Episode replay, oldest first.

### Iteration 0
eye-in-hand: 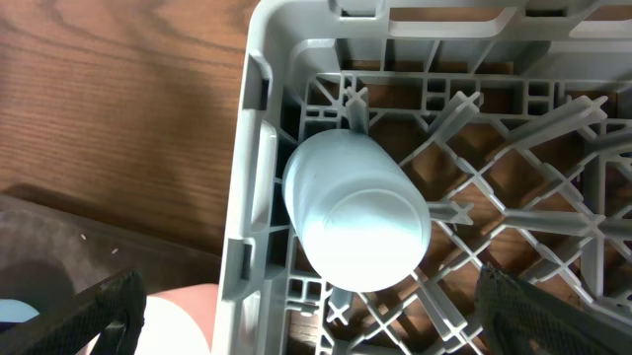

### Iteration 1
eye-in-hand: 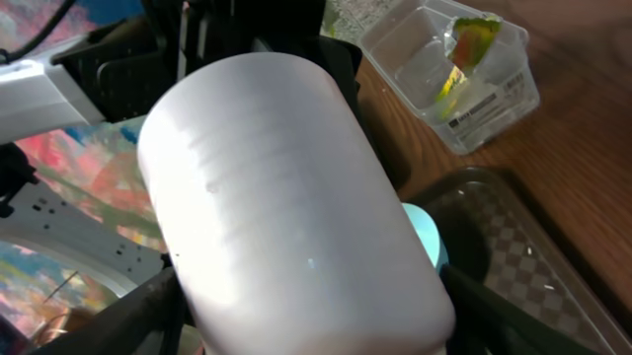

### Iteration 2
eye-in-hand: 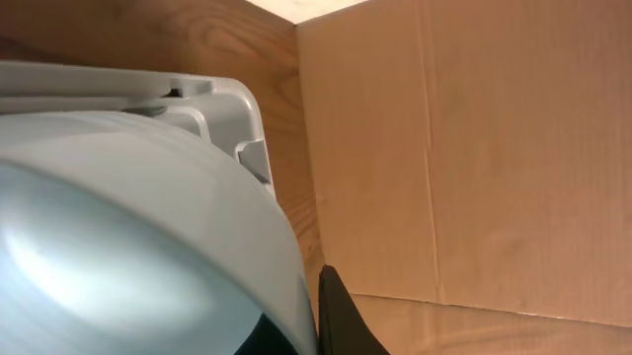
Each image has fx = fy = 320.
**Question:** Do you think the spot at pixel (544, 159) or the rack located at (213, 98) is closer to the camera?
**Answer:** The rack located at (213, 98)

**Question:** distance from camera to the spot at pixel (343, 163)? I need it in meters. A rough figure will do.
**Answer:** Approximately 0.46 meters

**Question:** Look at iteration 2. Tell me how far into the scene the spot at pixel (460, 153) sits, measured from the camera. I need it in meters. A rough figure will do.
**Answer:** Approximately 0.38 meters

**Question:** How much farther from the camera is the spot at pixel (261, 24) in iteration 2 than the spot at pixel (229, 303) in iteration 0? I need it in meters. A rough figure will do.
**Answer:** 0.24 meters

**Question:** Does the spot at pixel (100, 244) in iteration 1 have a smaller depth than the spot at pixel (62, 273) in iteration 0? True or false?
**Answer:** False

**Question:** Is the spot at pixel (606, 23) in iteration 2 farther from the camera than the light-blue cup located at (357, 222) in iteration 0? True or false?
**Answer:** True

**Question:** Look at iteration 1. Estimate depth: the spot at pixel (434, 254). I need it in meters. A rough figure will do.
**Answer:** Approximately 0.31 meters

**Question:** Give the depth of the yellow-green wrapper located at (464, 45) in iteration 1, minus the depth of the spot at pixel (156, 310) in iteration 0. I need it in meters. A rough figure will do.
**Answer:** 0.17 meters

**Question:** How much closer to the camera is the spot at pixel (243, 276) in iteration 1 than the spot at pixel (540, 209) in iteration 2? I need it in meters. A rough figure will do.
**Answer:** 0.28 meters

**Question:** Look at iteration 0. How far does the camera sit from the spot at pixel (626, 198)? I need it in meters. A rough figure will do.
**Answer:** Approximately 0.21 meters

